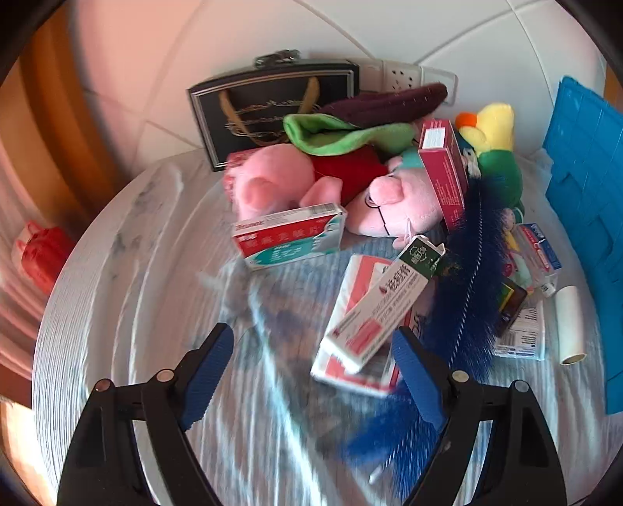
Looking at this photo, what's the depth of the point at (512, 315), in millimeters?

It's roughly 136 millimeters from the lens.

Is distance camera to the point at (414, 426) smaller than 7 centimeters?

no

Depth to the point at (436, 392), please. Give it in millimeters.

Roughly 62 millimeters.

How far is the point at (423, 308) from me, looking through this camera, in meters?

Roughly 0.169 meters from the viewpoint.

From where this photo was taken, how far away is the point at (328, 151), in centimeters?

Close to 21.6 centimeters.

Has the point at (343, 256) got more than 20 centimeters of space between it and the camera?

yes

